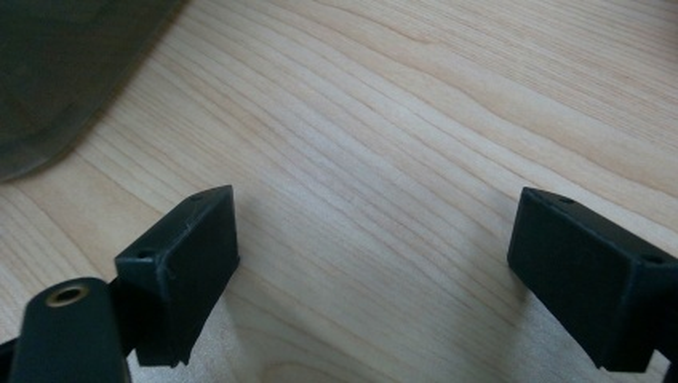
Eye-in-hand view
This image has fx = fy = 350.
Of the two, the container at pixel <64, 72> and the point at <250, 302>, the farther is the container at pixel <64, 72>.
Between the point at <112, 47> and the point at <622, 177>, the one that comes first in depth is the point at <622, 177>.
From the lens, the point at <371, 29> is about 148 mm away.
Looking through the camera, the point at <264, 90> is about 132 mm away.
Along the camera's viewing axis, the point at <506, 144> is 120 mm out.
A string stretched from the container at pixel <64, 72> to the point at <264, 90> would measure 79 mm.
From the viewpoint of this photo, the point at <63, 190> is 113 mm away.
